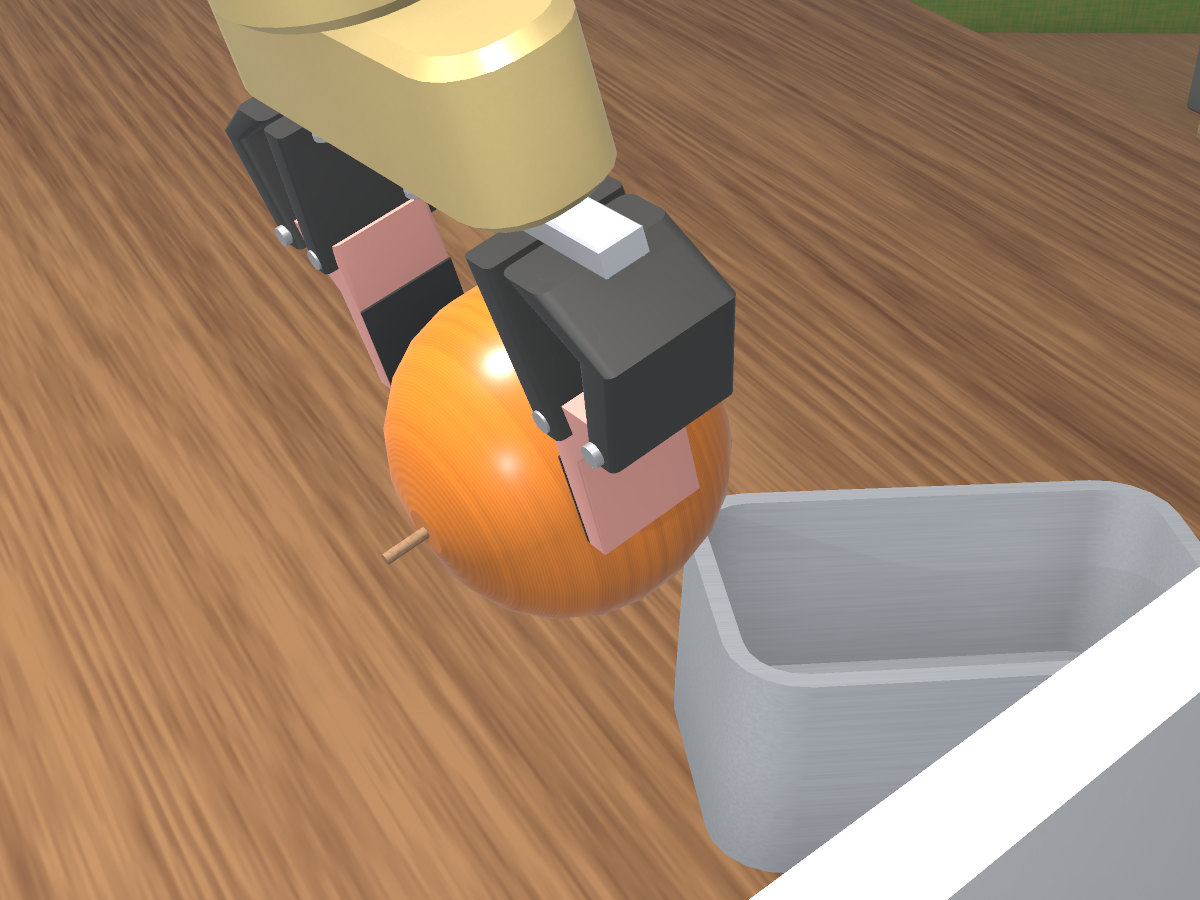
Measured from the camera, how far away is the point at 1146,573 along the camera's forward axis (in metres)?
0.550

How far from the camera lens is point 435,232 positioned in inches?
15.25

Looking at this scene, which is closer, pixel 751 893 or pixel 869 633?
pixel 751 893

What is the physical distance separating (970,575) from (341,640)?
198mm

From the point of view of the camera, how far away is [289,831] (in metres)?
0.499

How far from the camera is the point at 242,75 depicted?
0.347 m

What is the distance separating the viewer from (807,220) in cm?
87.7

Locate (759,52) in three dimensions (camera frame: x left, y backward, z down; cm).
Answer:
(-9.6, -109.2, -23.9)

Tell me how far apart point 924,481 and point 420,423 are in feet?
1.156

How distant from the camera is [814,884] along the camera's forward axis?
0.593ft

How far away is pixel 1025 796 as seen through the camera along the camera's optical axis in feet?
0.634

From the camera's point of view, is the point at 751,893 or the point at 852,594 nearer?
the point at 751,893

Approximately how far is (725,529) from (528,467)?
0.199m

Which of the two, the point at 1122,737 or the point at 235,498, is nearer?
the point at 1122,737

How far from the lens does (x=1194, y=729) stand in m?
0.214

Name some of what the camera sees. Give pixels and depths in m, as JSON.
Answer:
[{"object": "bin", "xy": [889, 613], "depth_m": 0.563}]

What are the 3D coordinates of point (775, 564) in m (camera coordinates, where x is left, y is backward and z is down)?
(-0.053, -0.547, 0.035)

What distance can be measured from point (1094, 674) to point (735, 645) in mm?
264
